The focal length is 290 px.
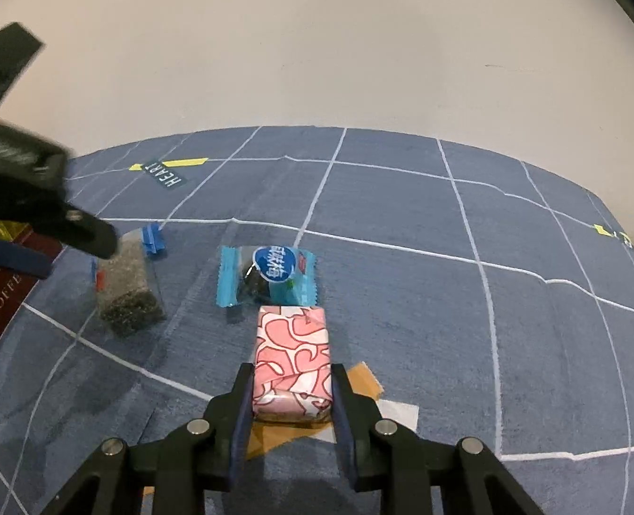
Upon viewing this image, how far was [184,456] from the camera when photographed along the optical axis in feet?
0.177

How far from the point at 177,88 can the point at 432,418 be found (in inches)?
20.83

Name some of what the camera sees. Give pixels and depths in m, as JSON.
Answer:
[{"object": "blue cloth", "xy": [438, 323], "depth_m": 0.145}, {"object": "light-blue wrapped sweet", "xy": [268, 276], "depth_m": 0.145}, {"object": "pink patterned block", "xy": [292, 361], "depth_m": 0.107}]

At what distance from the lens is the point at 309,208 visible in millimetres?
227

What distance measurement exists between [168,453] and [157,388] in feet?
0.256

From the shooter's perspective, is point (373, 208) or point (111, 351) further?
point (373, 208)

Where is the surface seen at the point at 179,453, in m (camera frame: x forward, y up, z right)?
(0.055, -0.049, -0.034)

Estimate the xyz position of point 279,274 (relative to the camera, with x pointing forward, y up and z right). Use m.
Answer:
(0.146, -0.009, -0.019)

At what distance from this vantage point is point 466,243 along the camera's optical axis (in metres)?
0.195

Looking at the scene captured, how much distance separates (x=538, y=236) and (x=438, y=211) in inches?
3.96

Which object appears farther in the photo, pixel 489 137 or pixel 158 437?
pixel 489 137

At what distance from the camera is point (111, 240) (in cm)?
11.6

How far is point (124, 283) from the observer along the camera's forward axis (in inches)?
5.47

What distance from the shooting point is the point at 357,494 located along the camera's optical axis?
8.5cm

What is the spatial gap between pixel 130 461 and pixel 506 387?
16.1 centimetres

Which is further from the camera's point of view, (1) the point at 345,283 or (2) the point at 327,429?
(1) the point at 345,283

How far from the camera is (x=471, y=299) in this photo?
0.512ft

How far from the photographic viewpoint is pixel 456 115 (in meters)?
0.324
